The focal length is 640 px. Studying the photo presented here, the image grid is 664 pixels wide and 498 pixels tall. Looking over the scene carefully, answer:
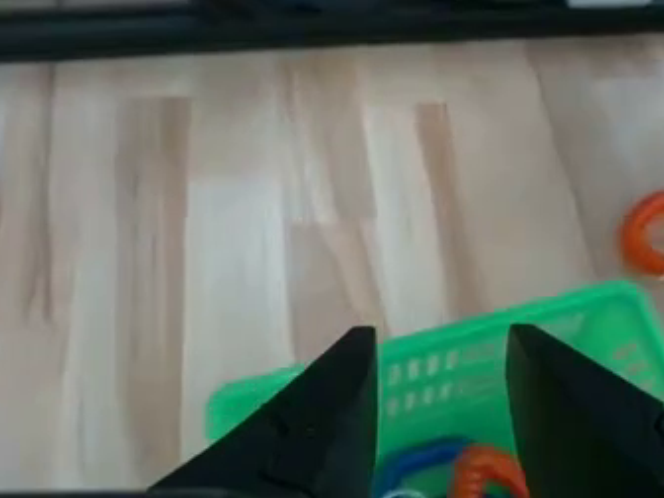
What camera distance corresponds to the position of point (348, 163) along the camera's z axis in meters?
0.318

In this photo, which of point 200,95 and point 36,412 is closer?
point 36,412

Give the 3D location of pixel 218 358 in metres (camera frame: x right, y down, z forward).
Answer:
(-0.046, 0.045, 0.270)

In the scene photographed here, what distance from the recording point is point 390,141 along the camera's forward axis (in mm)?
324

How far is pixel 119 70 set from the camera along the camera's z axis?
1.149 ft

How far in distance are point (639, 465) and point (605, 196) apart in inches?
10.57

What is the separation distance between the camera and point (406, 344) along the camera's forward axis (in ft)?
0.695

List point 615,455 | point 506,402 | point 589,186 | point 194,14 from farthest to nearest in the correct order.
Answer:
point 194,14 → point 589,186 → point 506,402 → point 615,455

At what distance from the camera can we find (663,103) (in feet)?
1.096

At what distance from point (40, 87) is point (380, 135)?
0.175 metres

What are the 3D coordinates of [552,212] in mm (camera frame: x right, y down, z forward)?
(105, -18, 301)

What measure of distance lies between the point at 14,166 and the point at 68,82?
56 millimetres

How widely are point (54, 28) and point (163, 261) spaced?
14.5 cm

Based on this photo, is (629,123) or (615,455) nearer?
(615,455)

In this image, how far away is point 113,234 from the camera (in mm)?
300

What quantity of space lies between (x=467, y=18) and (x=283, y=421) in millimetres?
319

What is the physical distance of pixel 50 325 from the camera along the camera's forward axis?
0.278 metres

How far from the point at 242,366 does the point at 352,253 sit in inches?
2.72

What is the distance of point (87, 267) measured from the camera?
0.291 meters

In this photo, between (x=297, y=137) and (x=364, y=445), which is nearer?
(x=364, y=445)

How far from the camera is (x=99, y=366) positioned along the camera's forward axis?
0.882ft

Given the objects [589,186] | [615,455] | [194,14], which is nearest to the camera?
[615,455]

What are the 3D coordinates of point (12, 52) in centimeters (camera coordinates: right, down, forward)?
(-16.3, -10.1, 34.9)
